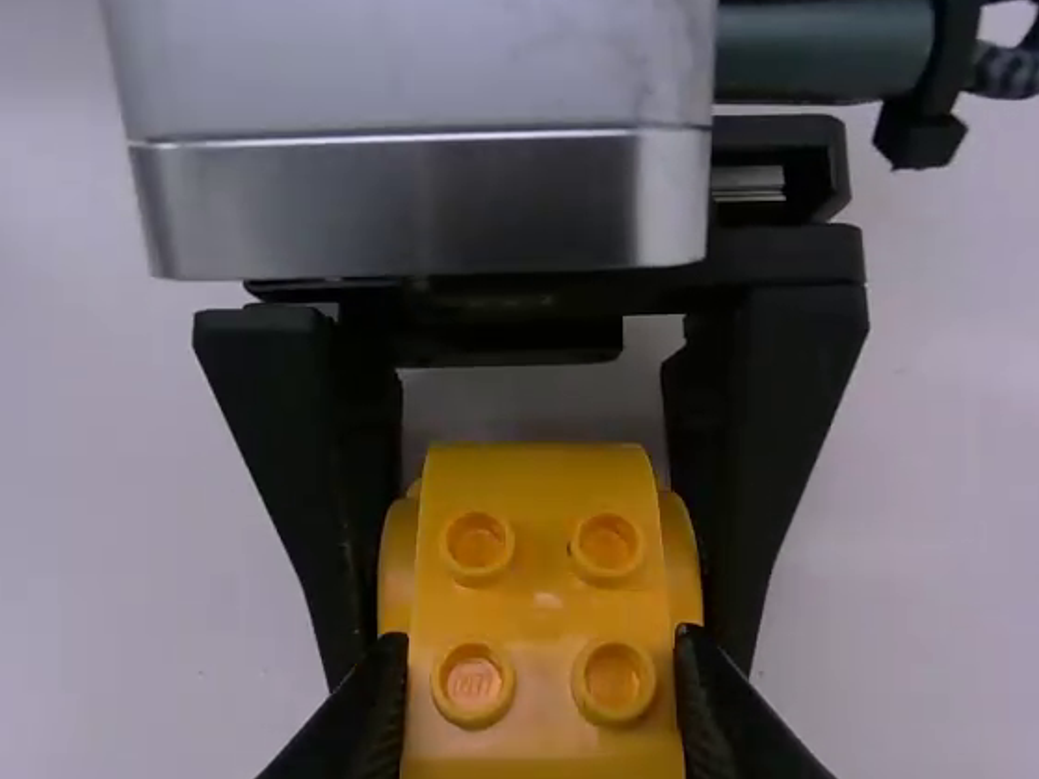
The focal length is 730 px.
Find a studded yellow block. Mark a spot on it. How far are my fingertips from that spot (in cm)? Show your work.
Where the fingertips would meet: at (541, 671), depth ≈ 9.5 cm
Studded yellow block: at (539, 564), depth ≈ 9.3 cm
Ahead = object depth − fingertip depth = 9.3 − 9.5 = -0.2 cm
Right of the fingertips ≈ 0.0 cm
Down from the fingertips ≈ -1.5 cm
Straight-line distance = √(ahead² + right² + down²) = √((-0.2)² + 0.0² + (-1.5)²) = 1.5 cm
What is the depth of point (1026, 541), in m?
0.158
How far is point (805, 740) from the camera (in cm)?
13.7
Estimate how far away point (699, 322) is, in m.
0.120
